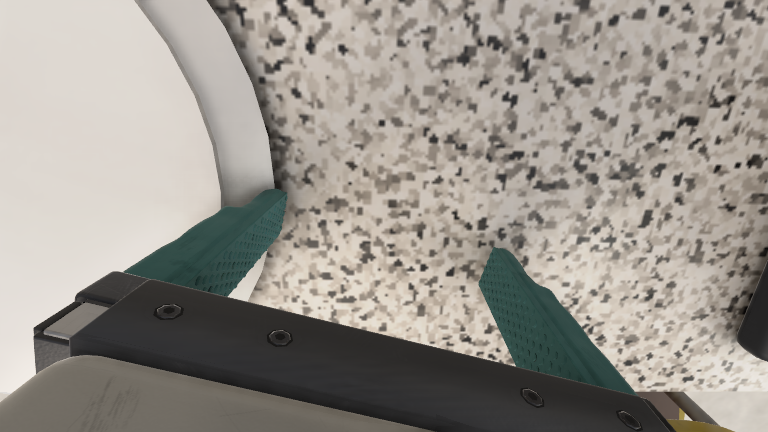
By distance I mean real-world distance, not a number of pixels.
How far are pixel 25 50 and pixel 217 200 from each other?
9.1 cm

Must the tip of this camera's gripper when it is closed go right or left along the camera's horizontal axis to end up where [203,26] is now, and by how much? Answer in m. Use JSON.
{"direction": "left", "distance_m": 0.078}

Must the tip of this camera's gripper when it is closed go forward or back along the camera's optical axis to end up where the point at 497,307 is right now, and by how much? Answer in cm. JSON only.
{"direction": "back", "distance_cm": 2.5}

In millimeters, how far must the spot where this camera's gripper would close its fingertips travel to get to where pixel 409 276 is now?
31

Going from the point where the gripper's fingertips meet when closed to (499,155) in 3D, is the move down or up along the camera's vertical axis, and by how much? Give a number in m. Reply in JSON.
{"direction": "up", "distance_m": 0.044}

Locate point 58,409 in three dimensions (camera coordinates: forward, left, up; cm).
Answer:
(4.3, 4.0, -2.4)

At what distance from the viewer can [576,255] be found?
0.201 meters

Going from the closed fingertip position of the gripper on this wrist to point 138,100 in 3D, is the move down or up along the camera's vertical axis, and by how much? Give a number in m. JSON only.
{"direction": "up", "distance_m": 0.061}

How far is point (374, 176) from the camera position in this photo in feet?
0.599

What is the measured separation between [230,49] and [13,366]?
203mm

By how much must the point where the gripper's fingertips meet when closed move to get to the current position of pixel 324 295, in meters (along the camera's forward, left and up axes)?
(0.019, 0.036, -0.034)

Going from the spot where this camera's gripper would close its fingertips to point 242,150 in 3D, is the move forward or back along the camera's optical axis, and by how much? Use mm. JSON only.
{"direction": "back", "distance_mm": 23}

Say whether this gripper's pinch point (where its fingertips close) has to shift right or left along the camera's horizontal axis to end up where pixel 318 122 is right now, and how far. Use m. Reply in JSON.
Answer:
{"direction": "left", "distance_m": 0.034}

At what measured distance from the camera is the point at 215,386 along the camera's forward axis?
0.171 ft

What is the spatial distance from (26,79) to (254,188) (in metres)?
0.097

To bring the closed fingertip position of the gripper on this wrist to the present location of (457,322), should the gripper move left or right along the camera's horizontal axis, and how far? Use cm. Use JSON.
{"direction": "right", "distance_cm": 4.4}

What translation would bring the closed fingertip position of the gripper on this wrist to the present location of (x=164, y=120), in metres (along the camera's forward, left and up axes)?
(-0.037, 0.095, 0.053)

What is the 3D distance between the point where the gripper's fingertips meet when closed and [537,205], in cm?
8.5

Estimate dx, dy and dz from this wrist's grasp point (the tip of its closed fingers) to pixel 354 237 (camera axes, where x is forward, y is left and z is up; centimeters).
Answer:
(0.8, 1.8, 0.1)

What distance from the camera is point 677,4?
0.530ft
